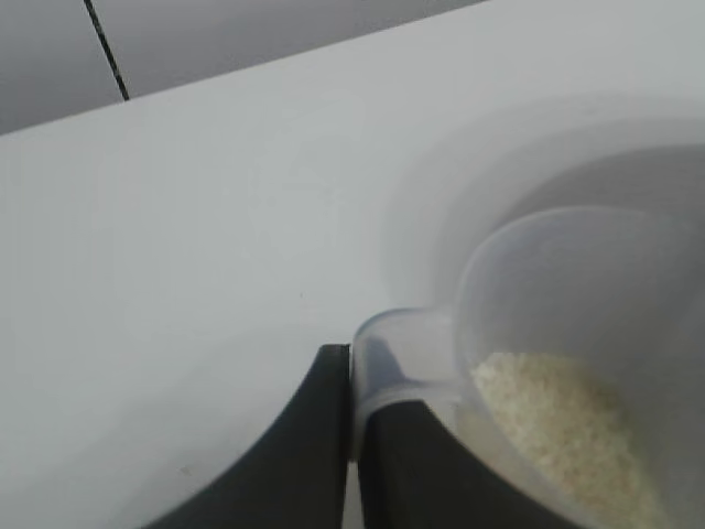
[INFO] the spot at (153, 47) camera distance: 404 millimetres
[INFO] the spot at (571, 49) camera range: 349 millimetres
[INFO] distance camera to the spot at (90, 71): 396 millimetres
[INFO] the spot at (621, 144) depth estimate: 275 millimetres
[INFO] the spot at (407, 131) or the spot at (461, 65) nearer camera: the spot at (407, 131)
